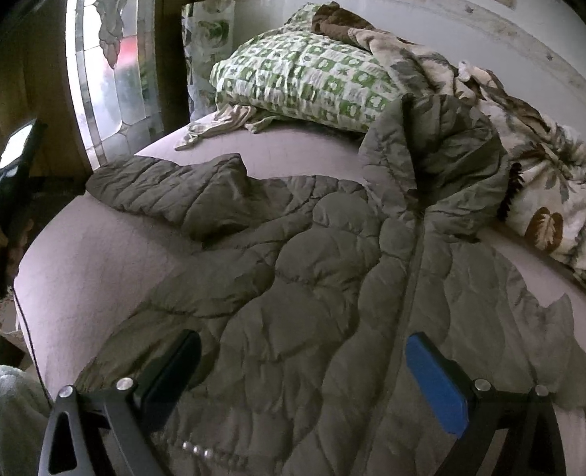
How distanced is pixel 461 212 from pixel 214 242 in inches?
14.69

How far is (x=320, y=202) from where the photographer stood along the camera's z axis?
13.84 inches

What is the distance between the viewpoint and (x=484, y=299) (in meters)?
0.256

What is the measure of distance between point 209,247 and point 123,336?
141 millimetres

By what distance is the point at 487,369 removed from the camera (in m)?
0.185

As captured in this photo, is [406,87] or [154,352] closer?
[154,352]

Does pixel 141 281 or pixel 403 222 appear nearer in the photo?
pixel 141 281

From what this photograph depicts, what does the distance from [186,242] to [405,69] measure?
1.693 feet

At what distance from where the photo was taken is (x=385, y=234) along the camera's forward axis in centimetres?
32.2

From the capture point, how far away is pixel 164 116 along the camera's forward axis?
83.9cm

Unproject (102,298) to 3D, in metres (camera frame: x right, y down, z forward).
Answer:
(-0.243, 0.070, 0.237)

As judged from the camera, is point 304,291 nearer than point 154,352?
No

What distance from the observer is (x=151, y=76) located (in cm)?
68.5

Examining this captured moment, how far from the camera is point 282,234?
292 millimetres

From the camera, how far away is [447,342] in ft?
0.699

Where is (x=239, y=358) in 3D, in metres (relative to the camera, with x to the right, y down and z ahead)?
(-0.045, 0.099, 0.183)

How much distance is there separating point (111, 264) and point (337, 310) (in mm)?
302

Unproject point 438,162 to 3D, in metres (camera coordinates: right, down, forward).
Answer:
(0.270, -0.148, 0.389)

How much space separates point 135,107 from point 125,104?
5.2cm

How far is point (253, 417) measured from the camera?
150mm

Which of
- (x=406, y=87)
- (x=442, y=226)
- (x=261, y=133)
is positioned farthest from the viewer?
(x=261, y=133)

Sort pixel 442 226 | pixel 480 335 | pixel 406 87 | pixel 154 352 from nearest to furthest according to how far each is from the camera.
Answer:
pixel 154 352 → pixel 480 335 → pixel 442 226 → pixel 406 87

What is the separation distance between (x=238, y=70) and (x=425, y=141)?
18.76 inches
